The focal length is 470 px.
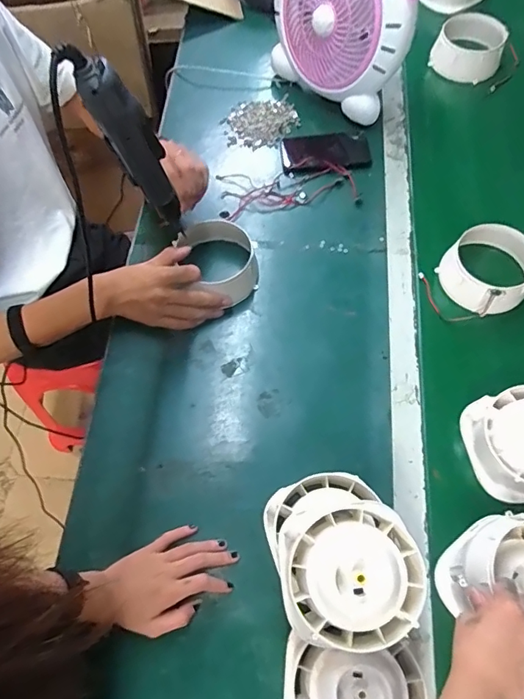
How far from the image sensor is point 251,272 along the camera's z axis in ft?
2.300

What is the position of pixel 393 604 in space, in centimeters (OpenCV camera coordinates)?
(12.2, 23.9, 42.5)

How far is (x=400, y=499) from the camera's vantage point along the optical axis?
567 millimetres

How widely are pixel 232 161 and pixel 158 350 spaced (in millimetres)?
383

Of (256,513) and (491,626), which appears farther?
(256,513)

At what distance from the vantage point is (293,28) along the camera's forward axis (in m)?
0.875

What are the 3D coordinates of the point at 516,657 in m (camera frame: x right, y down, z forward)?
(0.210, 0.255, 0.376)

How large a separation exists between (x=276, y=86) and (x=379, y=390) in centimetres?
64.3

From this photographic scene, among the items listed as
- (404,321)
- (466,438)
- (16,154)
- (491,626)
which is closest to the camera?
(491,626)

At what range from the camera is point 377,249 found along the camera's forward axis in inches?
29.81

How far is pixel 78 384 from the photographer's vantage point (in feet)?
3.435

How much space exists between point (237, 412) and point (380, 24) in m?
0.620

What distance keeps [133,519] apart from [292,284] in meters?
0.404

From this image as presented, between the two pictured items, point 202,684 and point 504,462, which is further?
point 504,462

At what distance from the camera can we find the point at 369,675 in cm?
45.3

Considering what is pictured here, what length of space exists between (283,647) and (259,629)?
31mm

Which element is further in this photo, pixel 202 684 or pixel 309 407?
pixel 309 407

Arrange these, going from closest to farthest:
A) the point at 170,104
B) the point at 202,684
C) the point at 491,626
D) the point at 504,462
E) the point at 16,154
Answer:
1. the point at 491,626
2. the point at 202,684
3. the point at 504,462
4. the point at 16,154
5. the point at 170,104

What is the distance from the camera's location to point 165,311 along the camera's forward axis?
65.4cm

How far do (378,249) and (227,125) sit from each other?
0.377 meters

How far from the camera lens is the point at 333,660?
446 millimetres

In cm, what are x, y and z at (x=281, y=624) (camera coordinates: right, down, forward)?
(2.2, 30.9, 50.3)

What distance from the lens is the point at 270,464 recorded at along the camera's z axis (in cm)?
59.6
